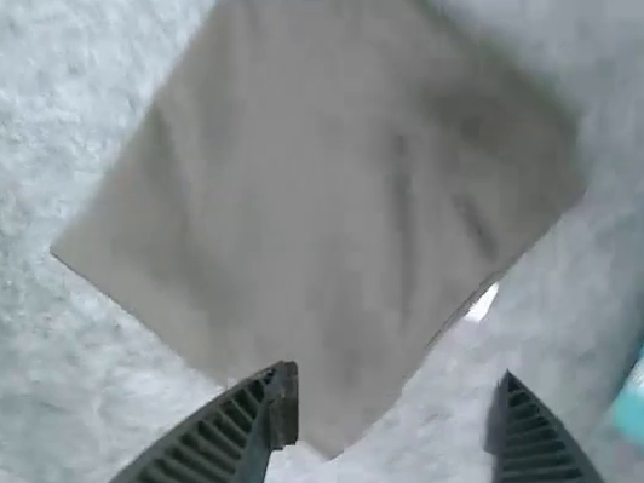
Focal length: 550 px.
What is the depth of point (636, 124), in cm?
21.6
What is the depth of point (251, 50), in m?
0.229
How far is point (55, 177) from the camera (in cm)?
25.7
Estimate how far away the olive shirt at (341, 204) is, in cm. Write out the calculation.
Actual size ~ 16.4 cm
Edges: (166, 81), (476, 298)
Size in the image = sqrt((476 - 166)**2 + (298 - 81)**2) = 378 px
Depth = focal length * actual size / size in the image = 550 * 16.4 / 378 = 23.9 cm
